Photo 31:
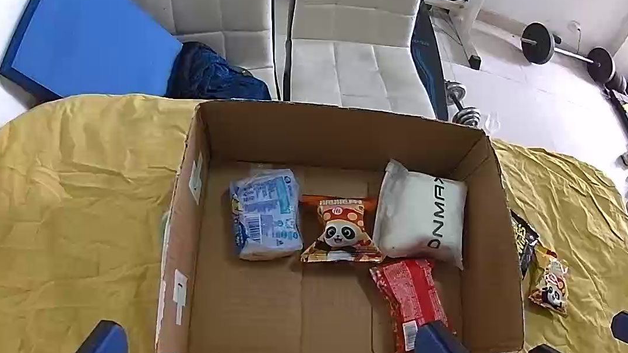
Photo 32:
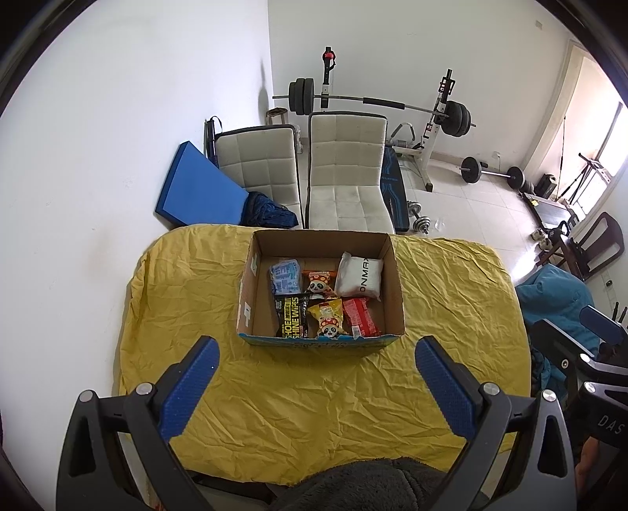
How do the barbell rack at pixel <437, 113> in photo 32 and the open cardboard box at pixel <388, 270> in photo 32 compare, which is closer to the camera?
open cardboard box
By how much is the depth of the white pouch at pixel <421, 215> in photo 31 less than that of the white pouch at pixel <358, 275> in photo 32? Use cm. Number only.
19.7
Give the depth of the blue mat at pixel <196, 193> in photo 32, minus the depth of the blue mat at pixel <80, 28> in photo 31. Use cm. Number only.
24.1
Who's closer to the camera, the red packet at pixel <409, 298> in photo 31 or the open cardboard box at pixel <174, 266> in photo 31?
open cardboard box
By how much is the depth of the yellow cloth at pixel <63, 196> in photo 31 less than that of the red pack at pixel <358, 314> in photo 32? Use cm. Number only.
11.4
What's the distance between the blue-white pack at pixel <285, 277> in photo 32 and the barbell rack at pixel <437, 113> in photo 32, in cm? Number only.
191.4
